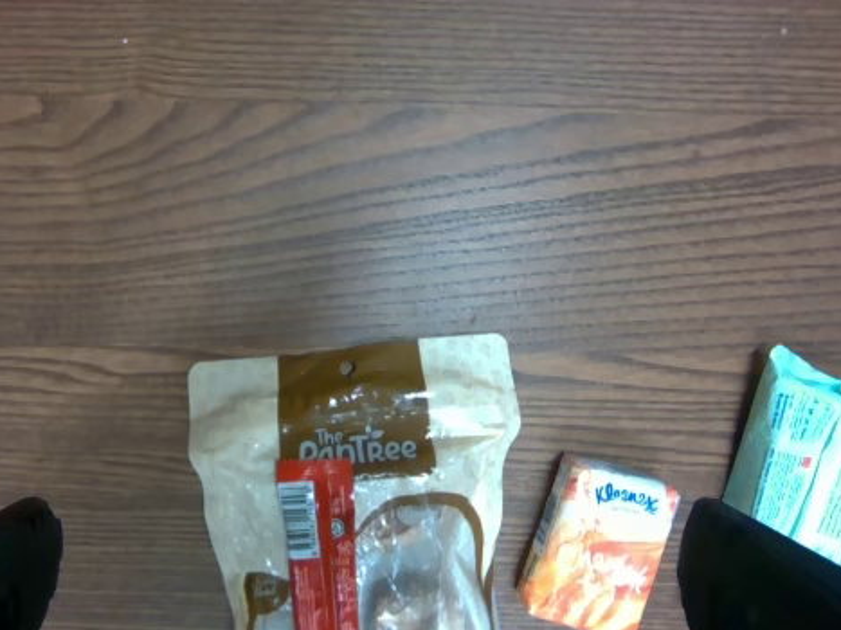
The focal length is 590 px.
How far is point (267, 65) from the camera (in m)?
0.286
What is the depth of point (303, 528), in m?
0.251
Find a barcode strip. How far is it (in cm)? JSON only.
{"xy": [296, 492], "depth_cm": 25.2}
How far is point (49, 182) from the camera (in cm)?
28.4
